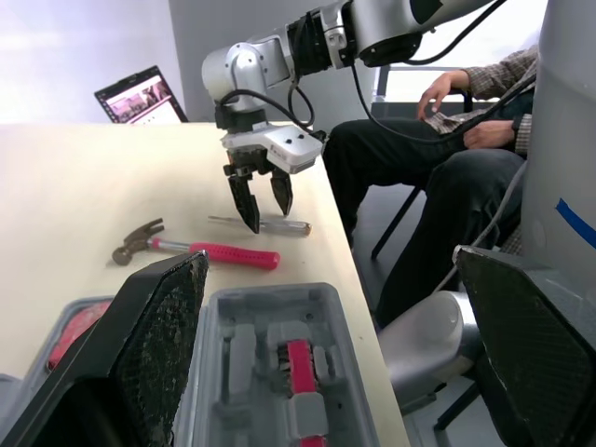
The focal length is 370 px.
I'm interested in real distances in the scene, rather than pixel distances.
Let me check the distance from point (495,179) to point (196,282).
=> 72.2 centimeters
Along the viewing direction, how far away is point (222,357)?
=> 28.7 centimeters
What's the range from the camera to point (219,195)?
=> 49.7 centimeters
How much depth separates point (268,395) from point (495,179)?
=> 42.7 centimeters
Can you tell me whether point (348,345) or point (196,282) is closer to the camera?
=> point (196,282)
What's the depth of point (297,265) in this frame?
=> 39.3 centimeters
